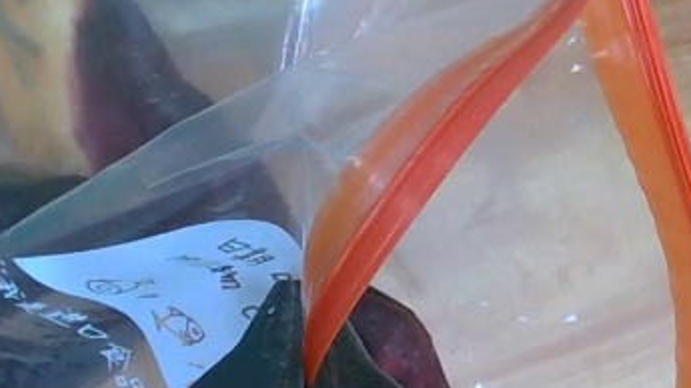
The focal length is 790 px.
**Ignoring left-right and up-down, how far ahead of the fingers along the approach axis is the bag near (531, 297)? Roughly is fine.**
6 inches

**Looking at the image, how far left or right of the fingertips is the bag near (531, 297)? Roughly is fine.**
right: 4 inches

